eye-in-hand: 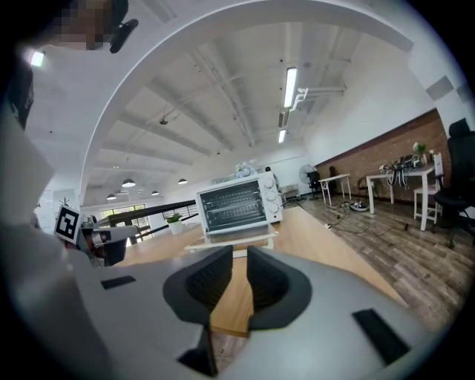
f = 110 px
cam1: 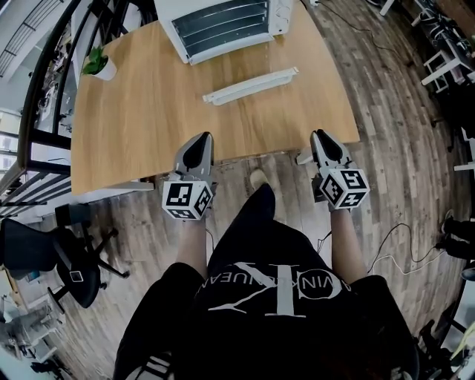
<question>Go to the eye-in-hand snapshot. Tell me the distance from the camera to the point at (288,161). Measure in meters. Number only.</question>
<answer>5.48</answer>
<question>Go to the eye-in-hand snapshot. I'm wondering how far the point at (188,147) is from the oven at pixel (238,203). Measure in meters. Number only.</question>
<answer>5.27</answer>
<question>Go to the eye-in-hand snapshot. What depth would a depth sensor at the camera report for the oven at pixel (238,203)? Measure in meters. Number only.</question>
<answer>0.59</answer>
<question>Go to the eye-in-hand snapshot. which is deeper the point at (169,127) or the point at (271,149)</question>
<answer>point at (271,149)</answer>
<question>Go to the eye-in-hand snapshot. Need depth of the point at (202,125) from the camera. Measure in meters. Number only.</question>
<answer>3.51</answer>
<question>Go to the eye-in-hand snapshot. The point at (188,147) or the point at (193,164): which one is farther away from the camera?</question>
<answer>point at (193,164)</answer>
